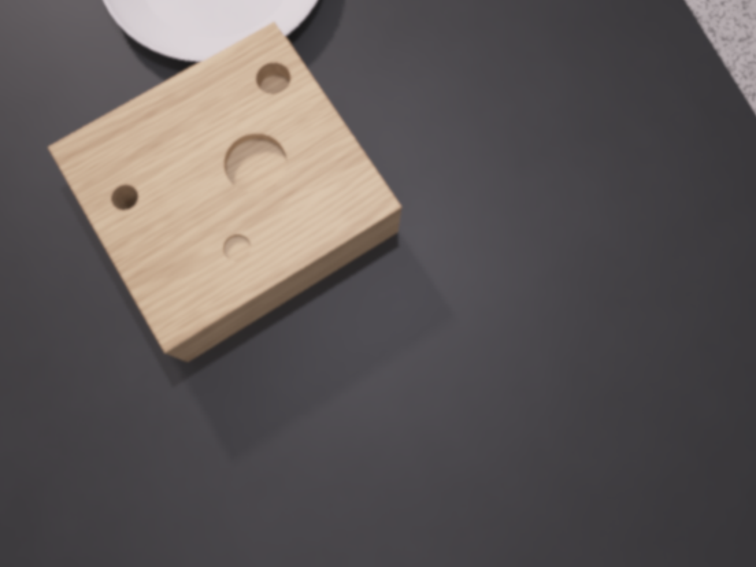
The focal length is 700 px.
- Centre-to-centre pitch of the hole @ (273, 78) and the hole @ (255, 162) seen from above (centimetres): 4.9
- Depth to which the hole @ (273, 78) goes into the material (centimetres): 1.4
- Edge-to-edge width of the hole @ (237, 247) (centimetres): 1.4
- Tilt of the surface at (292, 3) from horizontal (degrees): 24
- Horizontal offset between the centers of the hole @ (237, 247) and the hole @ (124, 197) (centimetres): 6.5
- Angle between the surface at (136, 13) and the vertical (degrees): 65
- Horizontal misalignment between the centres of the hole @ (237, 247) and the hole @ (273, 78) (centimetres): 9.6
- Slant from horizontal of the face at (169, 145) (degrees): 0
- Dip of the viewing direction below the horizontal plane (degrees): 78
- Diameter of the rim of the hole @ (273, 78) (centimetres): 1.9
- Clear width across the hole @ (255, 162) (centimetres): 3.3
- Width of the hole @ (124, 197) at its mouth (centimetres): 1.4
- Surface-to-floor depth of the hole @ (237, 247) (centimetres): 0.3
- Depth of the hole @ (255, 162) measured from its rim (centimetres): 0.7
